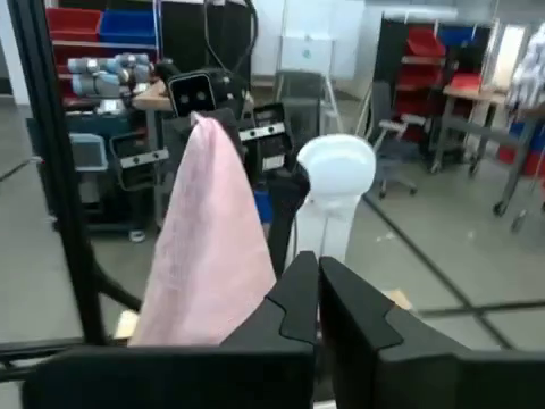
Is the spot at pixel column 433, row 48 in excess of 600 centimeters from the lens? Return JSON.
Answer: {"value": false}
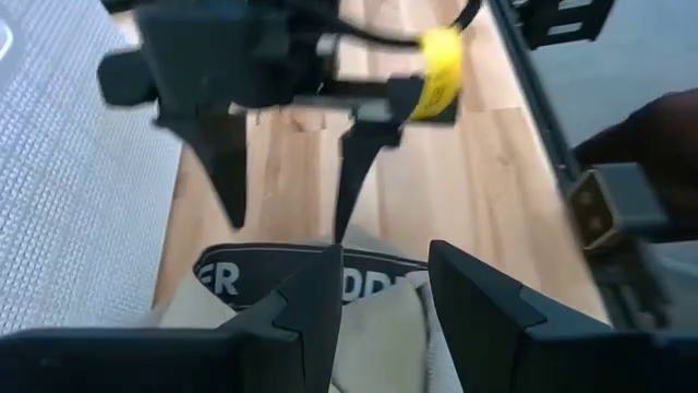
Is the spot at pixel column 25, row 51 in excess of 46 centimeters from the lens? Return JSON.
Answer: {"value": false}
